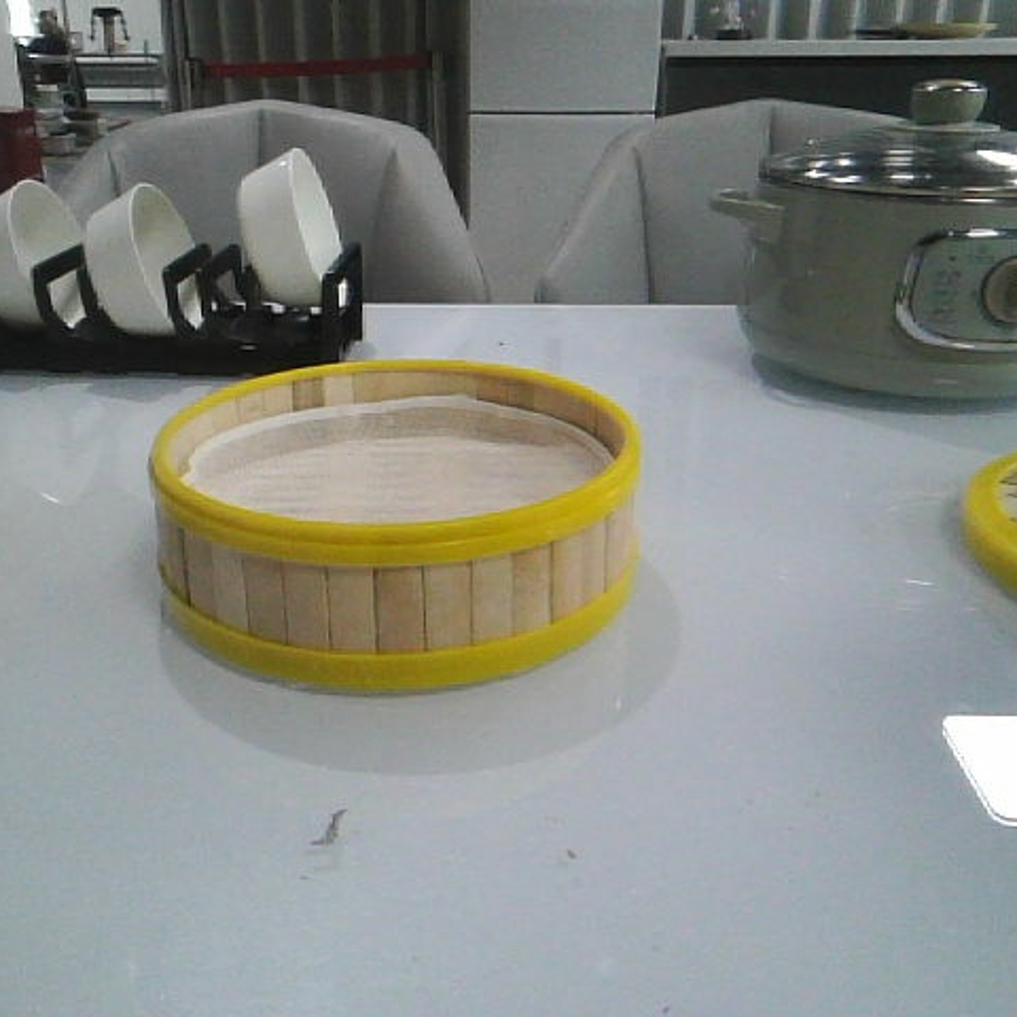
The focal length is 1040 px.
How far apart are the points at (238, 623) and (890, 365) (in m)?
0.46
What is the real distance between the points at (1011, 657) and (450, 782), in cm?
23.9
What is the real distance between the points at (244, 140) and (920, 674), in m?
0.93
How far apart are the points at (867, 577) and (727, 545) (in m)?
0.07
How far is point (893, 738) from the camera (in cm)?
37.8
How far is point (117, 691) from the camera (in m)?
0.41
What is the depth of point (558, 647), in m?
0.42
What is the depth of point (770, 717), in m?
0.39
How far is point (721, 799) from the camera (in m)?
0.35
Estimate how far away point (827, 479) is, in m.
0.59
